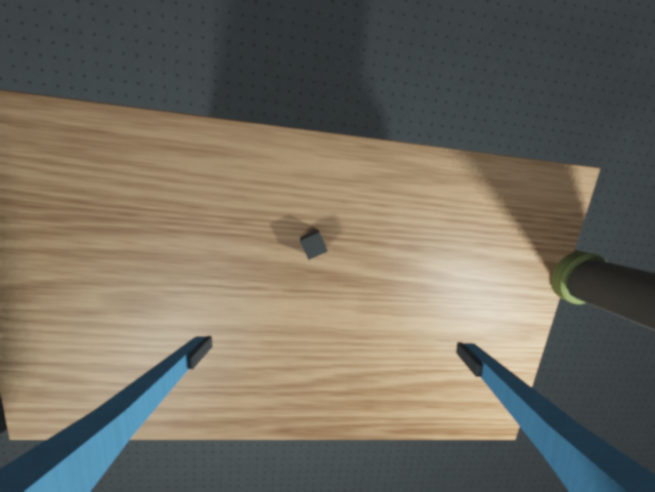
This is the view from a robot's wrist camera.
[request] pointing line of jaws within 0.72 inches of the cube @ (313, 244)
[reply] No
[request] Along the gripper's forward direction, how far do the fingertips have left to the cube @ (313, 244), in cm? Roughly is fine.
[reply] 25 centimeters
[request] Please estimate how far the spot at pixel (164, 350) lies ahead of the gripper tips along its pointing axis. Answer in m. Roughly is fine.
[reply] 0.26 meters
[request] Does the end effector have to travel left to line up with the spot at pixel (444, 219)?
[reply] No
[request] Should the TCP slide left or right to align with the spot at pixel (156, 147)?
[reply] Left
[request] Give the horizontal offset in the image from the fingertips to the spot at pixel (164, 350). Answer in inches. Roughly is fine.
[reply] 11 inches left
